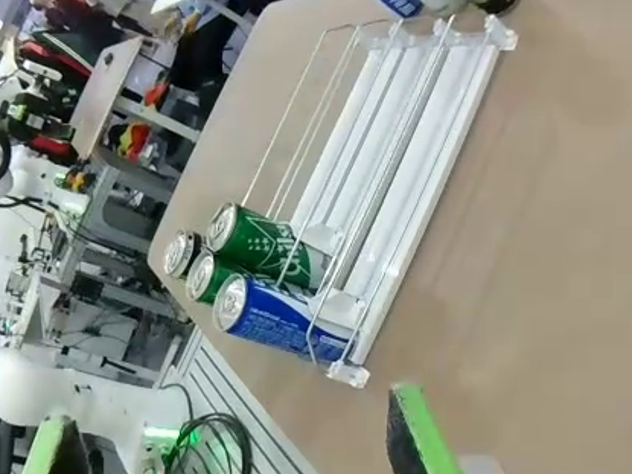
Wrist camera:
The estimated depth of the spot at pixel (392,128) from the camera is 608 millimeters.
Ranking the spot at pixel (411,436) and the spot at pixel (166,337) by depth, the farther comes out as the spot at pixel (166,337).
Of the two, the spot at pixel (35,255) and the spot at pixel (597,189), the one nearest the camera is the spot at pixel (597,189).
The camera sees the spot at pixel (393,40) at a depth of 657 millimeters.
